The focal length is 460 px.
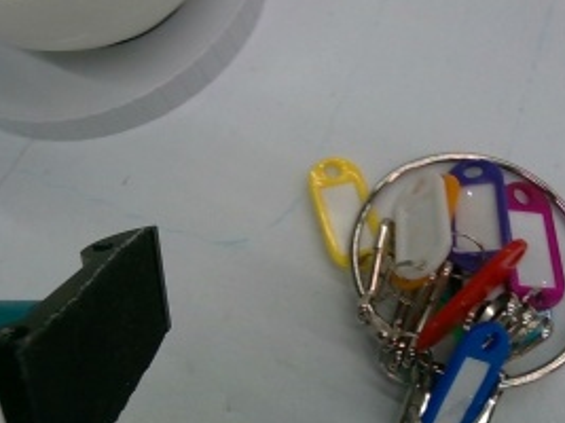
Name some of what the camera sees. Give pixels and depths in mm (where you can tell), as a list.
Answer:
- white foam mat (517,68): 188 mm
- yellow tag (337,212): 181 mm
- big metal ring (458,290)

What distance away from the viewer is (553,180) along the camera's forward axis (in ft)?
0.551

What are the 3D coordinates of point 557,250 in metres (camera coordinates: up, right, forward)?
(-0.014, 0.100, 0.157)

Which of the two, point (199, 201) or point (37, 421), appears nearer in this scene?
point (37, 421)

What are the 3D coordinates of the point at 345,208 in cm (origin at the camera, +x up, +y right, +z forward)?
(0.1, 2.5, 18.1)

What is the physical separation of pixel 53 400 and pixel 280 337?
11.1 centimetres

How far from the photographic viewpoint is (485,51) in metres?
0.194

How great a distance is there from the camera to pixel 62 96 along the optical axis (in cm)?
21.2

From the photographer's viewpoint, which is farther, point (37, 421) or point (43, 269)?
point (43, 269)

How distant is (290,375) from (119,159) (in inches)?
4.71

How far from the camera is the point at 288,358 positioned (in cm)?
16.5

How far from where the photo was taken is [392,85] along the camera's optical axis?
19.7 centimetres

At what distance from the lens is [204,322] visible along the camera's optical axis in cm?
17.6

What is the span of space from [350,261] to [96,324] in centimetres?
10.9

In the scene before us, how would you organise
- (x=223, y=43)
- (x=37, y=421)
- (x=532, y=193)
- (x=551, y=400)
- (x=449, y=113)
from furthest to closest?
(x=223, y=43)
(x=449, y=113)
(x=532, y=193)
(x=551, y=400)
(x=37, y=421)

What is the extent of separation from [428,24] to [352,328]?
0.459 feet

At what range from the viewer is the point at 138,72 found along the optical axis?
208 mm

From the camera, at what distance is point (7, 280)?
20.0 cm
